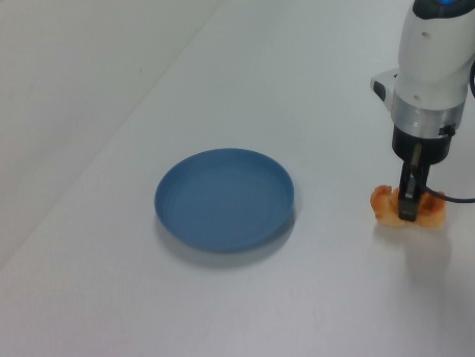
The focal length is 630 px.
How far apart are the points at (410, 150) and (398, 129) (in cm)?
3.0
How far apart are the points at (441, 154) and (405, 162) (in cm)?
4.6
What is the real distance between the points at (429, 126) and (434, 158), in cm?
6.5
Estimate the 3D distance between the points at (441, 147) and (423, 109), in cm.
7.9
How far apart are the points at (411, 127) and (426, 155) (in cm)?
5.3
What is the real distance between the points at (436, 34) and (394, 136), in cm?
18.6
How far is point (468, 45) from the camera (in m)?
0.709
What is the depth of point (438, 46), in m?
0.705
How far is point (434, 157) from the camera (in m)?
0.819
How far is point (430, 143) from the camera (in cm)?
80.2
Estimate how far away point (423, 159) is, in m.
0.821
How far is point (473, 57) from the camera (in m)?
0.730
